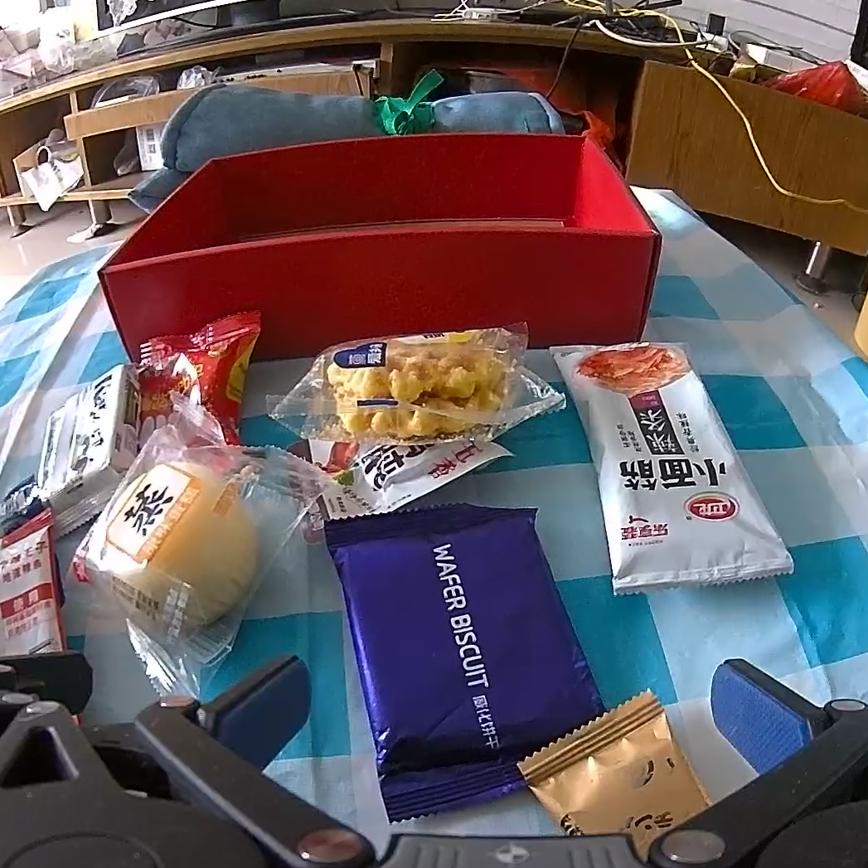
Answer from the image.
If air were blown at the gold sachet at (612,773) from the photo's middle outward, which way would the gold sachet at (612,773) be pushed, right or left? right
After a horizontal flip of the picture, would the purple wafer biscuit pack sit further to the left or right than the gold sachet at (612,773)? right
With a gradient filter shading the lower part of the frame, which of the long white noodle-snack packet at (680,474) or the purple wafer biscuit pack receives heavier shading? the purple wafer biscuit pack
